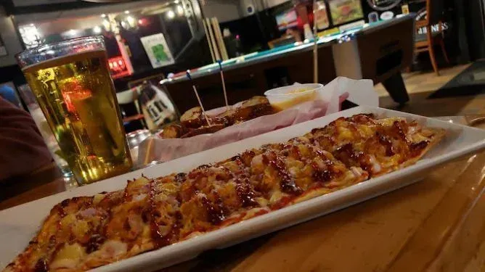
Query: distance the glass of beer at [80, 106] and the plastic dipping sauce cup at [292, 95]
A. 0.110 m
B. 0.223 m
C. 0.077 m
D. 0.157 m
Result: B
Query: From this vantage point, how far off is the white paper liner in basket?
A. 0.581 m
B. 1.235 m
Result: A
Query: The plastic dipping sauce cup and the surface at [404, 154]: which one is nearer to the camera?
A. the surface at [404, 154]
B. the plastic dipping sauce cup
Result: A
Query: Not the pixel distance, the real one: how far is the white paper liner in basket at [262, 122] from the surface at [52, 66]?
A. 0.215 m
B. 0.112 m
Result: A
